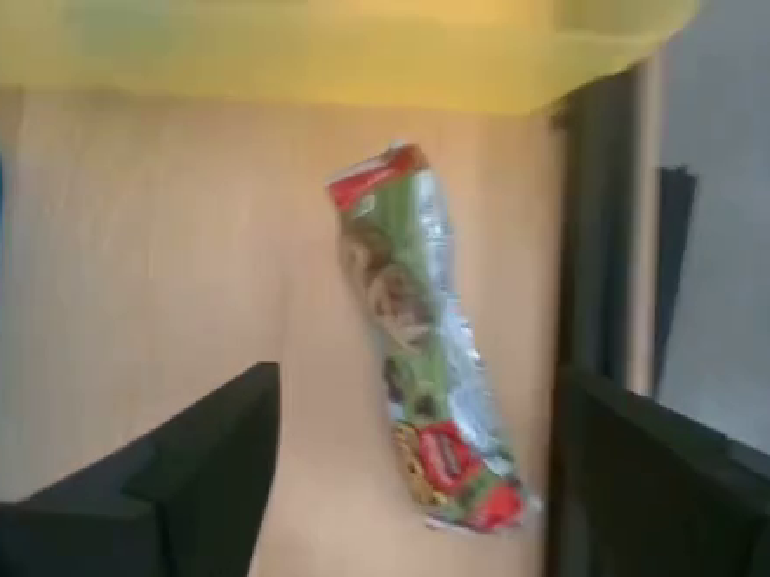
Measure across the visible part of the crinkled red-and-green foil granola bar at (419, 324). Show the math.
Real span ≈ 12.8 cm
Opposite edges: (371, 158), (480, 532)
Apparent span = √((480 − 371)² + (532 − 158)²) = 390 px
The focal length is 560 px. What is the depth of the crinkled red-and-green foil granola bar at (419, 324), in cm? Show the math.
Depth = focal length × real span / apparent span = 560 × 12.8 / 390 = 18.4 cm
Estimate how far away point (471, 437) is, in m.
0.18
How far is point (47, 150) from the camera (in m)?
0.20
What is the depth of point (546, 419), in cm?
20.3
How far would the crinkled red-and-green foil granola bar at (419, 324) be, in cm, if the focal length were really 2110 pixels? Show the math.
Depth = focal length × real span / apparent span = 2110 × 12.8 / 390 = 69.3 cm
